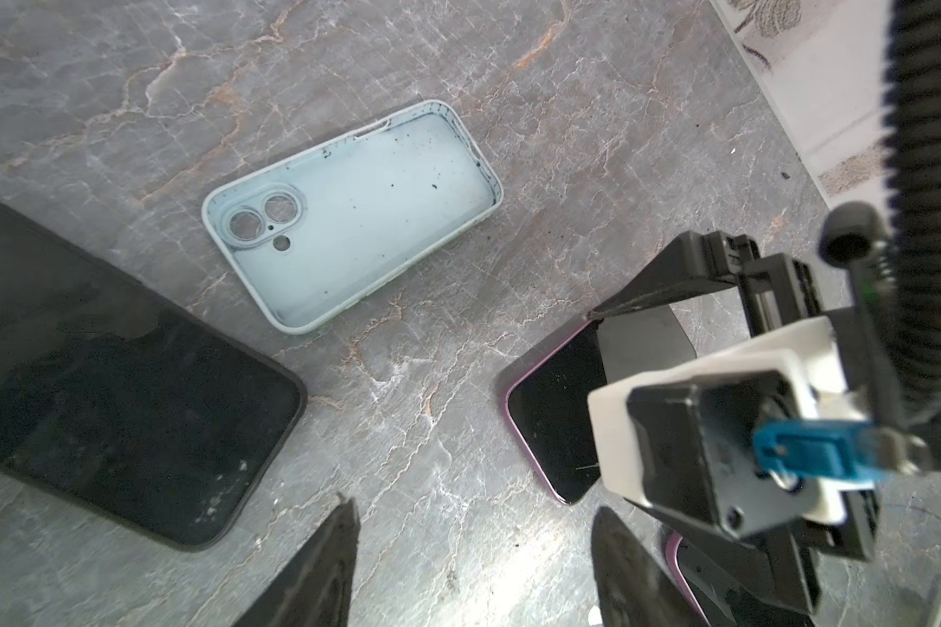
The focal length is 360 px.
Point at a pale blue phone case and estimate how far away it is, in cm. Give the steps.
Position in the image: (354, 218)
Opposite edges: (238, 276), (467, 130)
Span in the image = sqrt((467 - 238)**2 + (276 - 130)**2) = 272 px
Physical span ~ 15.4 cm
Distance = focal length * physical span / span in the image = 360 * 15.4 / 272 = 20.4 cm
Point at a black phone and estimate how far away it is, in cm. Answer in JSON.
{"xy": [84, 359], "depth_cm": 14.4}
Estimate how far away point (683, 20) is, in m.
0.348
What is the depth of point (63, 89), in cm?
16.6
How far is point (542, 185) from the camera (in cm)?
25.0
